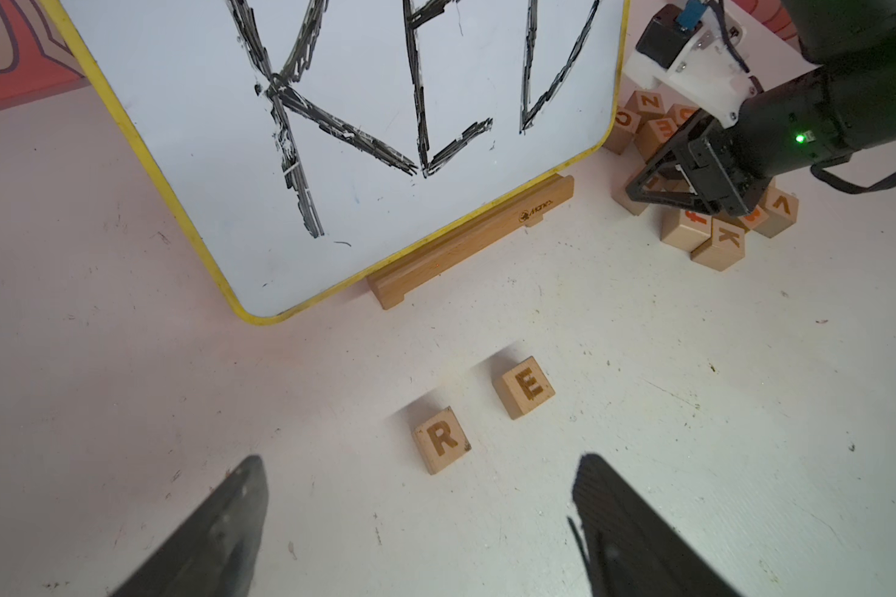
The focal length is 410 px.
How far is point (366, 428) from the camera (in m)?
0.306
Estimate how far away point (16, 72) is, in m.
0.428
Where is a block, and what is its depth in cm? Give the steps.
Position in the image: (441, 438)
Edges: (420, 452), (462, 429)
Size in pixels = √((462 - 420)² + (452 - 429)²) = 48 px
True size ≈ 3.2 cm
Distance = focal length × true size / size in pixels = 410 × 3.2 / 48 = 27.3 cm
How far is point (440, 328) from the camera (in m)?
0.346
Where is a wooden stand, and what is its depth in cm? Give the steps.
Position in the image: (518, 213)
Edges: (375, 295), (573, 179)
Size in pixels = √((573 - 375)² + (295 - 179)²) = 229 px
True size ≈ 19.3 cm
Distance = focal length × true size / size in pixels = 410 × 19.3 / 229 = 34.6 cm
